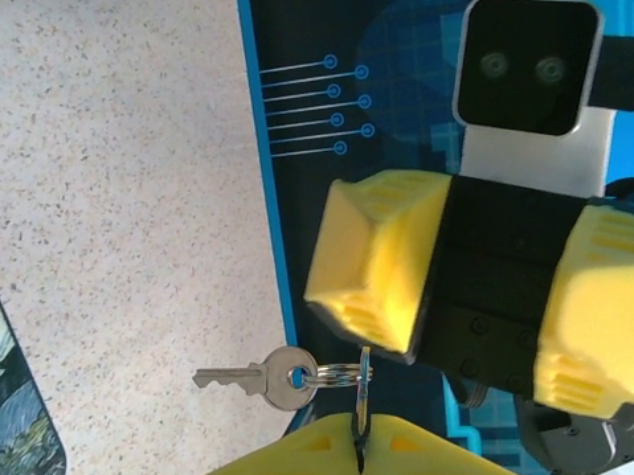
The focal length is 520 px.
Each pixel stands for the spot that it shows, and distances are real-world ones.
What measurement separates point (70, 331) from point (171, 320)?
0.373ft

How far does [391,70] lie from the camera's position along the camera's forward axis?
666 millimetres

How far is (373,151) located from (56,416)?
1.632 feet

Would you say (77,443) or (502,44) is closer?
(502,44)

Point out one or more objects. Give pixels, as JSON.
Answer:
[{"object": "key", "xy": [256, 377]}]

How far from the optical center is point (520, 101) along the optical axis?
16.8cm

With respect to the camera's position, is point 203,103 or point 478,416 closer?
point 203,103

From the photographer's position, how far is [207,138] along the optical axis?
0.528 m

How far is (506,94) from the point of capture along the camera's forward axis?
0.170 m

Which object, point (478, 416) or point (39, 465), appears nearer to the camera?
point (39, 465)

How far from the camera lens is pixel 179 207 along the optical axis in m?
0.465

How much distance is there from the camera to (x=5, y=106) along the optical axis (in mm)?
297

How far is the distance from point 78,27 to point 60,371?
0.740 feet

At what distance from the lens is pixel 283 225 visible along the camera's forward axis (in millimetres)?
743

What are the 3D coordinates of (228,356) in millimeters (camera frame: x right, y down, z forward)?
(-90, 122, 530)

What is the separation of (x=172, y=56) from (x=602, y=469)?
1.491 feet

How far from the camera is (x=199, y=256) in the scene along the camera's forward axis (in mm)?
491

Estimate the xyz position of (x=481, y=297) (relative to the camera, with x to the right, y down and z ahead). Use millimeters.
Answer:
(56, 20, 172)
